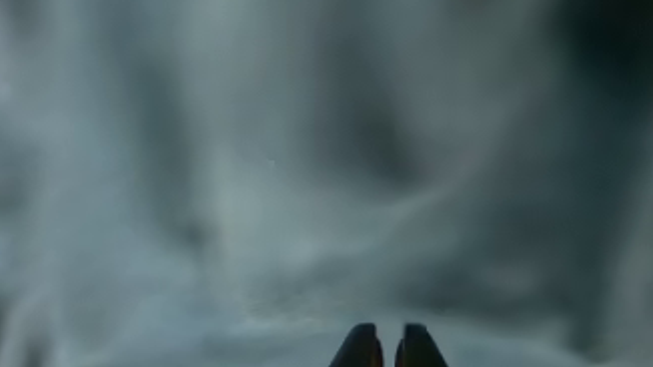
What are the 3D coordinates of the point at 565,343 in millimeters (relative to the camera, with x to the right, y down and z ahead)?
(81, 54, 217)

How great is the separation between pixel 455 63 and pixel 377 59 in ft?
0.065

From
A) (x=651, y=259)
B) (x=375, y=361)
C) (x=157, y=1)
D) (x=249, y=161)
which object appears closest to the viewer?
(x=375, y=361)

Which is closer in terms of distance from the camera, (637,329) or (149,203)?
(149,203)

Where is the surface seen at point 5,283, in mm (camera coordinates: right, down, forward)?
(-85, 26, 186)

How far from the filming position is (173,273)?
7.47 inches

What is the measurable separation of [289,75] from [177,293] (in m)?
0.075

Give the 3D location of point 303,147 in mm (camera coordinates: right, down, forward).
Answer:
(-5, -9, 168)

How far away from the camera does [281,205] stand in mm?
178

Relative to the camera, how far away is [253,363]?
0.699 feet

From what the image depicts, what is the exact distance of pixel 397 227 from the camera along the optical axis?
0.614ft

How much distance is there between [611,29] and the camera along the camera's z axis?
15.9cm

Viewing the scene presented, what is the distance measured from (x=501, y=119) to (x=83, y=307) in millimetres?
127

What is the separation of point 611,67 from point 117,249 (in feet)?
0.465

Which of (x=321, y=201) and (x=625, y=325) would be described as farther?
(x=625, y=325)

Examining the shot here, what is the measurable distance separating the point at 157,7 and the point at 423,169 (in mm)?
79

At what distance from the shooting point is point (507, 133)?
0.174 meters

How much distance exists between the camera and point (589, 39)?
0.160 metres

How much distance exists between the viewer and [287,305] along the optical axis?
19.9 cm

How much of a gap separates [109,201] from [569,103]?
125 mm

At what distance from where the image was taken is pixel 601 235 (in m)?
0.193

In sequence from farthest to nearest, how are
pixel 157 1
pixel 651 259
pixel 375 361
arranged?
1. pixel 651 259
2. pixel 157 1
3. pixel 375 361

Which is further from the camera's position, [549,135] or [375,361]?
[549,135]
